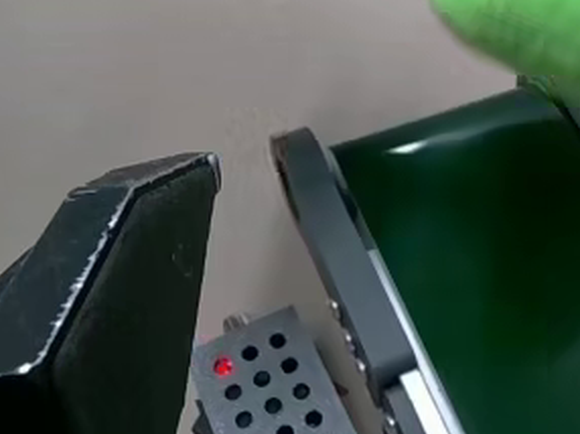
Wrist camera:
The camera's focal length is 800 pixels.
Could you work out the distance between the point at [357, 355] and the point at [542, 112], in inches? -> 4.4 inches
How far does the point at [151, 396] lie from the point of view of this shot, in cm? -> 8.0 centimetres
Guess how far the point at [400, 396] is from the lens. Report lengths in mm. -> 233 millimetres
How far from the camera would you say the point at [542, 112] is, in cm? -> 28.1 centimetres
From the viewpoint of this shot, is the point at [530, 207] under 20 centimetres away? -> no
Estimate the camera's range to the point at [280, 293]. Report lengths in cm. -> 31.6 centimetres
